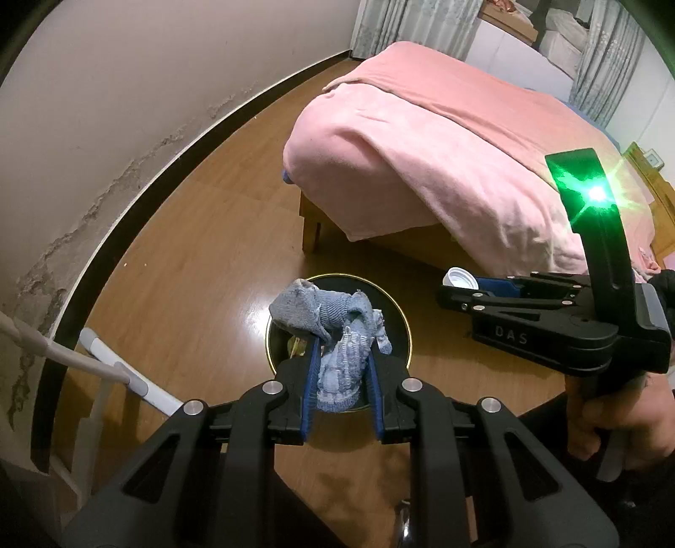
[INFO] the pink blanket seen at (443, 139) distance to camera: 46.0 centimetres
[INFO] 3D distance between the pink blanket seen at (443, 139) and the black round trash bin seen at (403, 321): 38.1 centimetres
[INFO] camera distance the point at (261, 153) minus the dark skirting board seen at (180, 168): 18.2 centimetres
[INFO] the black round trash bin seen at (403, 321) or the crumpled grey-blue sock seen at (333, 325) farther away: the black round trash bin
[INFO] the point at (546, 317) camera range: 9.0 centimetres
[INFO] the dark skirting board seen at (180, 168) to the point at (261, 153) dist: 35.0 centimetres
[INFO] depth order the point at (331, 176) vs the point at (455, 122) - farther: the point at (455, 122)
[INFO] depth separation the point at (479, 200) to the point at (397, 465): 15.2 centimetres
